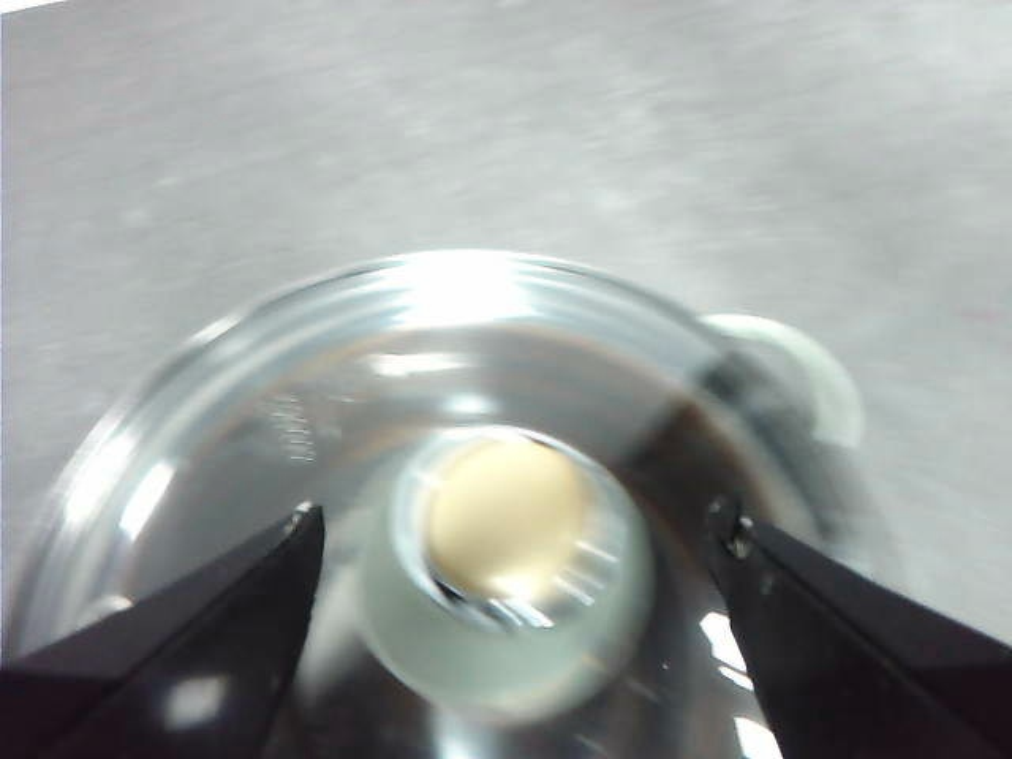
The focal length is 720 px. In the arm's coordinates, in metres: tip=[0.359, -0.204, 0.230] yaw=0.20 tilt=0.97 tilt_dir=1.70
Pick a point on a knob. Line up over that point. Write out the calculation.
Knob: pixel (506, 570)
Spot straight below the gripper: (509, 565)
Error right in the image ~ 0.000 m
Error up in the image ~ -0.001 m
Image right, in the arm's axes = (cos(yaw), sin(yaw)) = (cos(0.20), sin(0.20)) = (0.980, 0.199)
Image up, in the arm's axes = (-sin(yaw), cos(yaw)) = (-0.199, 0.980)
Move = error right * image right + error up * image up = 0.000 * (0.980, 0.199) + (-0.001) * (-0.199, 0.980) = (0.000, -0.001) m
Goal = tip + move = (0.359, -0.204) + (0.000, -0.001) = (0.359, -0.205) m
Length of the move = sqrt(0.000**2 + (-0.001)**2) = 0.001 m
Lined up already (within 0.02 m)? 0.001 < 0.02, so yes
